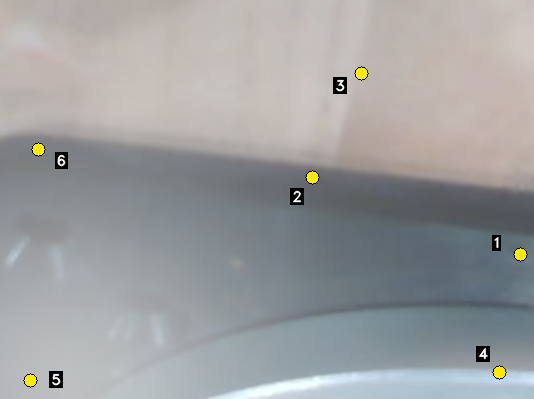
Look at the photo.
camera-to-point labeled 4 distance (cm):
12.9
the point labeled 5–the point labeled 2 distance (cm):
5.1
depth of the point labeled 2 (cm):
12.6
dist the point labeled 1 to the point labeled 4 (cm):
1.3
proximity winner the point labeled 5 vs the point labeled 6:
point labeled 6
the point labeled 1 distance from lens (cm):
12.7
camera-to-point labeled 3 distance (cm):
11.6
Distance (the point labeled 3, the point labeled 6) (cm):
3.5
